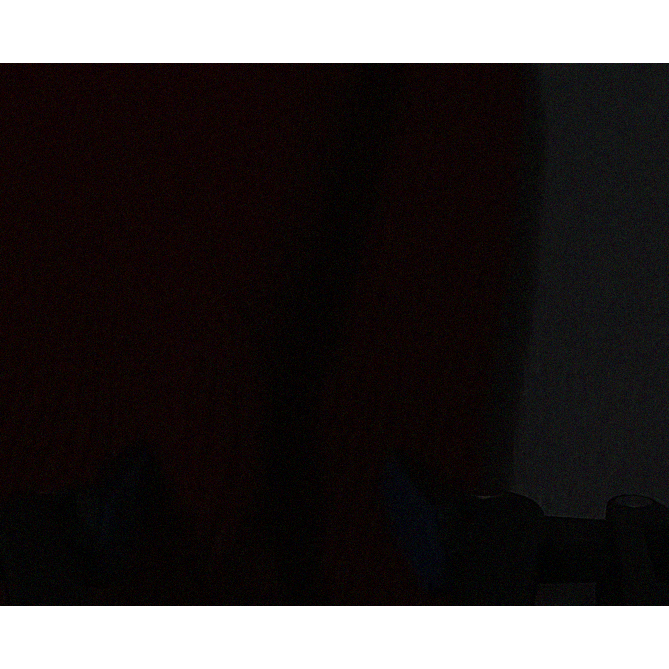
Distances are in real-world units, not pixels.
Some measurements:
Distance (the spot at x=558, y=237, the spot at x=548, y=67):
3.0 in
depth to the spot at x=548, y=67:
9.6 in
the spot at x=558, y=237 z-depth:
8.7 in
